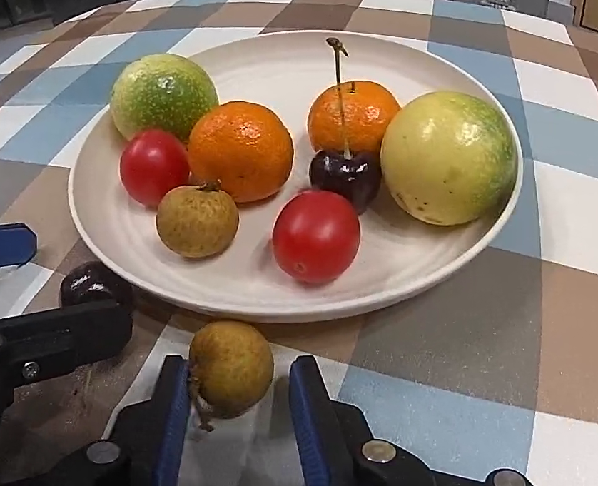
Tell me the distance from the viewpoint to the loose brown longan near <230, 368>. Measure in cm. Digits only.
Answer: 10.7
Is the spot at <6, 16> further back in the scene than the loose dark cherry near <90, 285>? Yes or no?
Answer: yes
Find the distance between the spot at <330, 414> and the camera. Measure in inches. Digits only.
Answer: 3.4
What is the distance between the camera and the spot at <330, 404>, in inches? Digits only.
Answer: 3.5
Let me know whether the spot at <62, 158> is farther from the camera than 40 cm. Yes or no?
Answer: no
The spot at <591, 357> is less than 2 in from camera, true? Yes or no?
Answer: no
